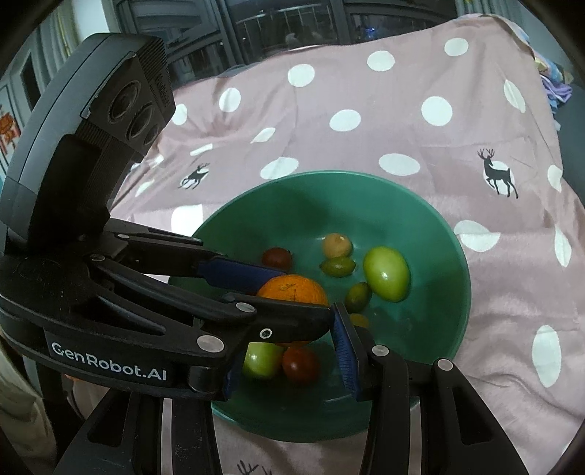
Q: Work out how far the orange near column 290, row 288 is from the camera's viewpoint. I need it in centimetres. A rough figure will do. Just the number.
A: 12
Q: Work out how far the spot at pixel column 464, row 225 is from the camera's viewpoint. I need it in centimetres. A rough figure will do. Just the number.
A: 21
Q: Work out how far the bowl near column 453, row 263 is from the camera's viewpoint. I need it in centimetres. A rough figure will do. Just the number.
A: 11
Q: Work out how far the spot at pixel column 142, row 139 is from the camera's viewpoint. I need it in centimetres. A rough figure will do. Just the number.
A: 8
